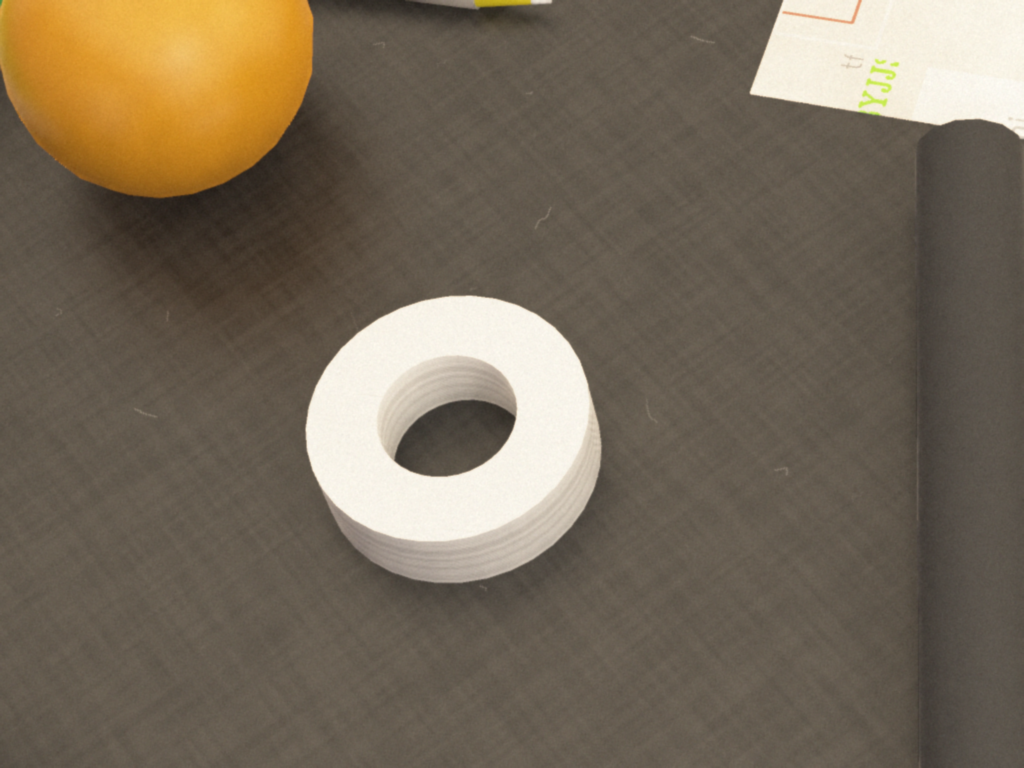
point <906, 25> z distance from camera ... 0.683 meters
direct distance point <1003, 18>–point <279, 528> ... 0.216 meters
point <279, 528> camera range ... 0.636 meters
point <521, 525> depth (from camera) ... 0.607 meters
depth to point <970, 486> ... 0.582 meters
